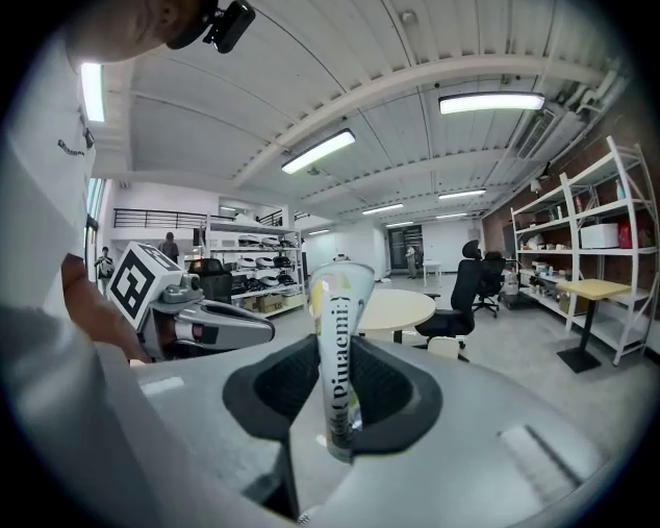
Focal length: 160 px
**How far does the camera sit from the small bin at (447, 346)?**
27.4 inches.

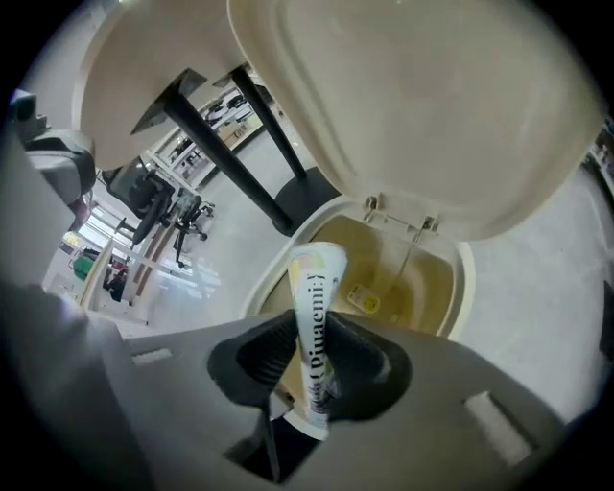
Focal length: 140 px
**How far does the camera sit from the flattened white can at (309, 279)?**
4.1 inches.

